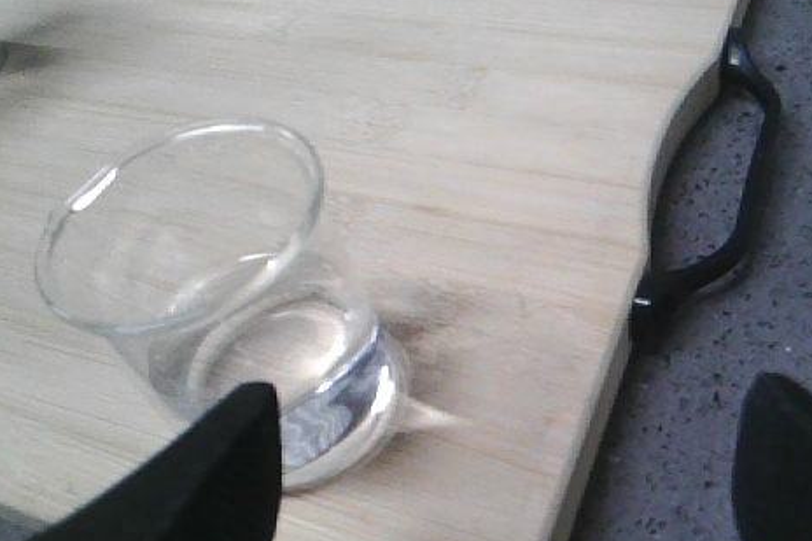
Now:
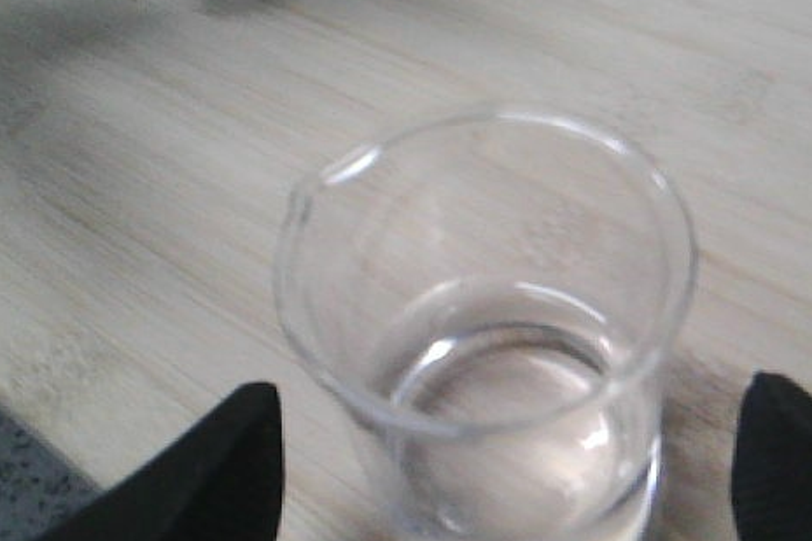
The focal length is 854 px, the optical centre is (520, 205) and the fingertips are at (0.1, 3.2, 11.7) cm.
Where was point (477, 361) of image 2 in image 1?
[254, 322]
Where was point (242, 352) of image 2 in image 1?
[77, 371]
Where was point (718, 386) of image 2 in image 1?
[447, 298]
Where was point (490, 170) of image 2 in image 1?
[202, 179]
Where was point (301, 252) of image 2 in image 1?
[60, 261]
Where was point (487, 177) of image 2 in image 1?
[209, 184]
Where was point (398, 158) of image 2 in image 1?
[129, 183]
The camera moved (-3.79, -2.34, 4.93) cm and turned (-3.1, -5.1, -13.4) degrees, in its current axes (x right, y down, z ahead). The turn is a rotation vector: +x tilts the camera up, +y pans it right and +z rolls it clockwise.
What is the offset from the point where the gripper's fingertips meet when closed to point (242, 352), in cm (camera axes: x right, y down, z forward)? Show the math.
Same point in image 1: (77, 371)
Lens distortion: small
Corrected for the turn = (77, 371) rotated by (3.1, 5.1, 13.4) degrees = (152, 225)
Disparity in y = 225 - 352 = -127 px
Pixels from centre = 225 - 205 = 20 px
Depth = (focal length * move down - pixels from centre * move ahead) / disparity = (854 * (-2.34) - 20 * 4.93) / (-127) = (-1998.36 - 98.6) / (-127) = -2096.96 / (-127) = 16.5 cm
Right of the camera = (x - centre x) * depth / focal length = (242 - 520) * 16.5 / 854 = -5.4 cm
Down from the camera = (y - centre y) * depth / focal length = (352 - 205) * 16.5 / 854 = 2.8 cm
From the fingertips = (right, down, depth) - fingertips = (-5.4, 2.8, 16.5) - (0.1, 3.2, 11.7) = (-5.5, -0.4, 4.8) cm
Between the fingers? no
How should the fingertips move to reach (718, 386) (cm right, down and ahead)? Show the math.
Same point in image 1: (447, 298)
Lens distortion: small
Corrected for the turn = (447, 298) rotated by (3.1, 5.1, 13.4) degrees = (509, 241)
Disparity in x = 509 - 718 = -209 px
Pixels from centre = 509 - 520 = -11 px
Depth = (focal length * move right - pixels from centre * move ahead) / disparity = (854 * (-3.79) - (-11) * 4.93) / (-209) = (-3236.66 - (-54.23)) / (-209) = -3182.43 / (-209) = 15.2 cm
Right of the camera = (x - centre x) * depth / focal length = (718 - 520) * 15.2 / 854 = 3.5 cm
Down from the camera = (y - centre y) * depth / focal length = (386 - 205) * 15.2 / 854 = 3.2 cm
From the fingertips = (right, down, depth) - fingertips = (3.5, 3.2, 15.2) - (0.1, 3.2, 11.7) = (3.4, 0.0, 3.5) cm
Between the fingers? no
